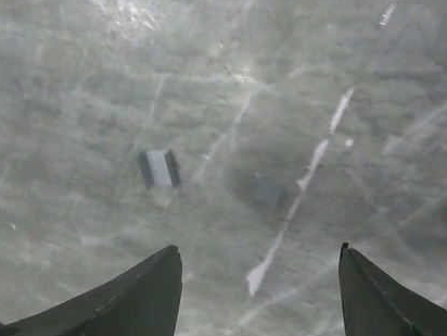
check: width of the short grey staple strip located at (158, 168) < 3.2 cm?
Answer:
Yes
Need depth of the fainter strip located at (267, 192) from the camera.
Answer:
Approximately 17.7 cm
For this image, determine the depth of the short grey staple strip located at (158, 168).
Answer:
Approximately 18.1 cm
